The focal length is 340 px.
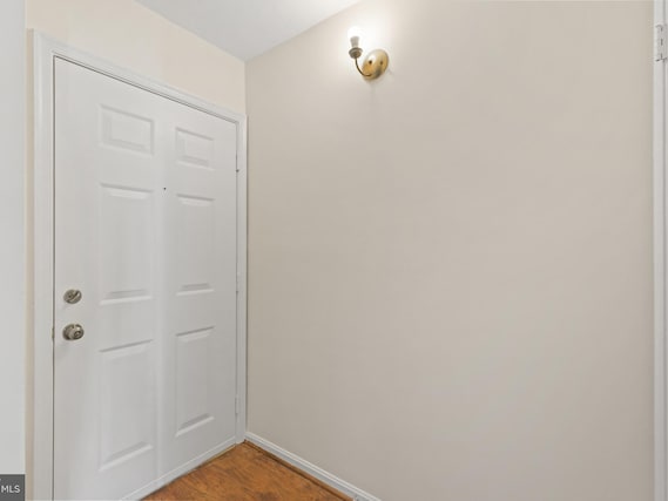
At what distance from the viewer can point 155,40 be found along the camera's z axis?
1.73 metres

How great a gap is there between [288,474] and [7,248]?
1835mm

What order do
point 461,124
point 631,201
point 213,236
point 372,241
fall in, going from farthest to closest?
point 213,236 > point 372,241 > point 461,124 > point 631,201

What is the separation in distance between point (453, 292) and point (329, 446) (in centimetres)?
109

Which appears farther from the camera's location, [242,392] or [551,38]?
[242,392]

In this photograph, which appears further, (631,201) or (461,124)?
(461,124)

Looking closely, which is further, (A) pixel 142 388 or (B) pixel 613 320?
(A) pixel 142 388

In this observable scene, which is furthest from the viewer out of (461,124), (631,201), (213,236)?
(213,236)

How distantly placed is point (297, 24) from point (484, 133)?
4.04ft

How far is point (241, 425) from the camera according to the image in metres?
2.18

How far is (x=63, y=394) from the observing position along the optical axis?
1.41m

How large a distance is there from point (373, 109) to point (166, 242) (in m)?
1.28

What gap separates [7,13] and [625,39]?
1597mm

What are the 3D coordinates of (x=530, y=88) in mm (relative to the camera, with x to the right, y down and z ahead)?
(709, -589, 1258)

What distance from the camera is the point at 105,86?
1527mm

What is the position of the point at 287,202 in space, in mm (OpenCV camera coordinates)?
(-283, -286, 1991)

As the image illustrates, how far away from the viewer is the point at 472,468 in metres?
1.39

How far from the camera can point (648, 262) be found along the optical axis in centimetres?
108

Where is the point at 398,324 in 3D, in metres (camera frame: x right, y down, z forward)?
(0.30, 0.34, 1.58)

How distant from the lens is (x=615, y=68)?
111 cm

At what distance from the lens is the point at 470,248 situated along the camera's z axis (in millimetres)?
1390

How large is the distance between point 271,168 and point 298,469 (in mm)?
1774

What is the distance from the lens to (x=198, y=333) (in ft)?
6.41
